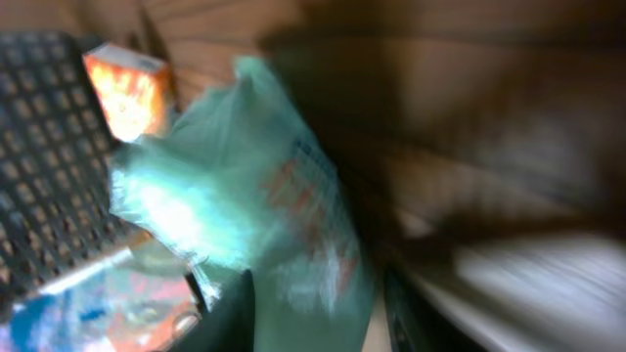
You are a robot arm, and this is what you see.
Query: Estimate the camera's range to the bag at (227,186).
[1] 0.192 m [2] 0.868 m [3] 0.091 m [4] 0.409 m
Result: 3
Query: Determine the left-right offset of the bag from the fingertips.
[1] 0.023 m right [2] 0.023 m left
Result: 2
